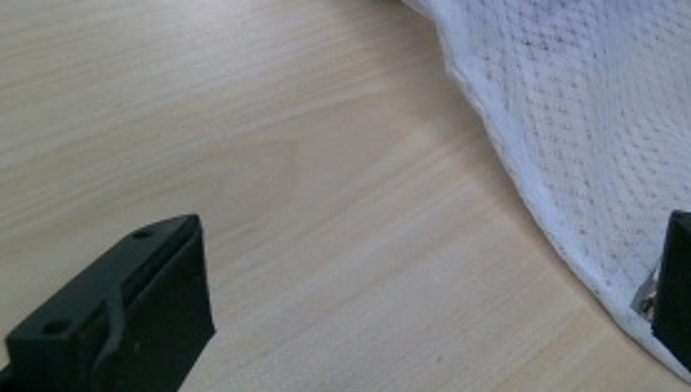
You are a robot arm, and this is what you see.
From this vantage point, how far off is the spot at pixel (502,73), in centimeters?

20.4 cm

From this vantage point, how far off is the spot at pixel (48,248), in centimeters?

17.5 cm

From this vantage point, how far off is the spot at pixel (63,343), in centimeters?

6.2 cm

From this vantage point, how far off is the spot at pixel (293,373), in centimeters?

15.8 cm

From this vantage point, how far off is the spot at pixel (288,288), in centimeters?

17.2 cm

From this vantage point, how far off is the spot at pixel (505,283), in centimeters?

17.7 cm

